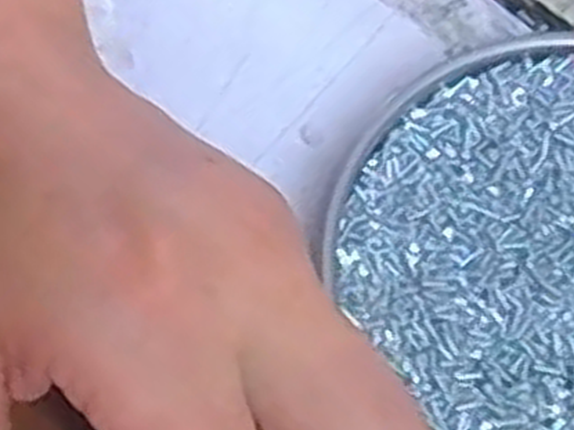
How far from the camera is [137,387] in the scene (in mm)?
163

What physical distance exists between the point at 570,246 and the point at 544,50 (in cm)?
5.3

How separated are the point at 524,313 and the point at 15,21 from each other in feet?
0.498

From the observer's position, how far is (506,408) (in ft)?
0.902

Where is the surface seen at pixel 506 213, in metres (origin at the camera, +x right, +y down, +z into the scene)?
(0.057, 0.000, 0.296)

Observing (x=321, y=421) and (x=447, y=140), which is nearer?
(x=321, y=421)

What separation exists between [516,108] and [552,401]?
3.05 inches

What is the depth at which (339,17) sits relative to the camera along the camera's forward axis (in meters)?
0.327

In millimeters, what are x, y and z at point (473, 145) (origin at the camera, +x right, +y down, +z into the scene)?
(48, -18, 296)

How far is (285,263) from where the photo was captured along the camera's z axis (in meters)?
0.179

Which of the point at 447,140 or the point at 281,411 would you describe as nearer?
the point at 281,411

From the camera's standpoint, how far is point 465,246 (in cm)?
29.2

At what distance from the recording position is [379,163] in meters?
0.294

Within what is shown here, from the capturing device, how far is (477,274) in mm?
290

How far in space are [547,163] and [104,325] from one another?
0.169 metres

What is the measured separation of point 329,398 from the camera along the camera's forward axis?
0.177 metres

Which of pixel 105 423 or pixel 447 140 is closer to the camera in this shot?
pixel 105 423

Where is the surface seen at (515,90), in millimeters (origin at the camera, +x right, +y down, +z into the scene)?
(59, -33, 298)

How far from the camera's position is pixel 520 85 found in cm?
29.9

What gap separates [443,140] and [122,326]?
0.506ft

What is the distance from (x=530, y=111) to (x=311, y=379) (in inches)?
5.72
